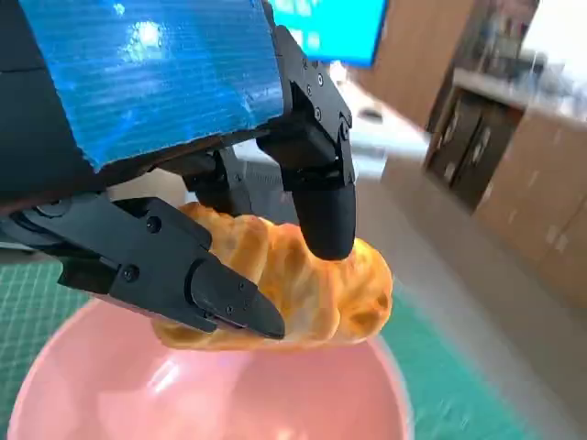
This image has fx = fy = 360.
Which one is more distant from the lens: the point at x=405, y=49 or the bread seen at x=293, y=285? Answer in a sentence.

Between the point at x=405, y=49 and the bread seen at x=293, y=285, the one lying at greater depth is the point at x=405, y=49.

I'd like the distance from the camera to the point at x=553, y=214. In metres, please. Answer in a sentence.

The z-distance from the camera to the point at x=553, y=214 is 2.023 metres.

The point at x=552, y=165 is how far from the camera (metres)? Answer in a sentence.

In this image, the depth of the point at x=552, y=165 is roughly 2.054 metres.

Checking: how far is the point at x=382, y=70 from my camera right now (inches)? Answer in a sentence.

From where the picture was taken, the point at x=382, y=70 is about 129.3 inches away.

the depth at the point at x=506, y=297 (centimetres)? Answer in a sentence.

Looking through the camera, the point at x=506, y=297 is about 176.5 centimetres away.

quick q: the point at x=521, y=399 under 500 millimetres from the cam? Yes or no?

no

